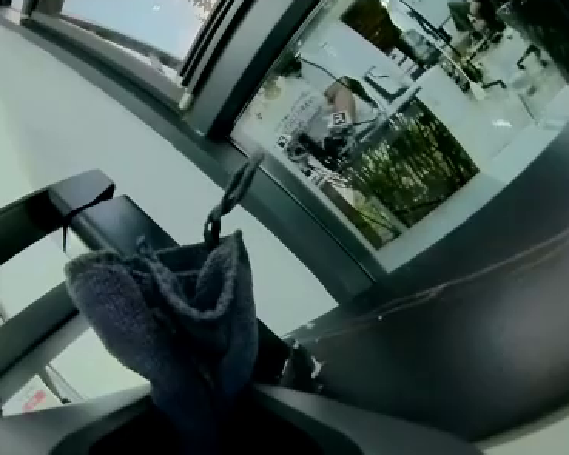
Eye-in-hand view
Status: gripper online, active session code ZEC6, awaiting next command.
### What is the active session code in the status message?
ZEC6

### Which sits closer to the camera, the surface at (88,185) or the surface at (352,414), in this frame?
The surface at (352,414).

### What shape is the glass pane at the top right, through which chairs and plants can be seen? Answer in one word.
Rectangular

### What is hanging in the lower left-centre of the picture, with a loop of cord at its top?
A dark blue cloth

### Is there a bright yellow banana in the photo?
No, there is no banana in the photo.

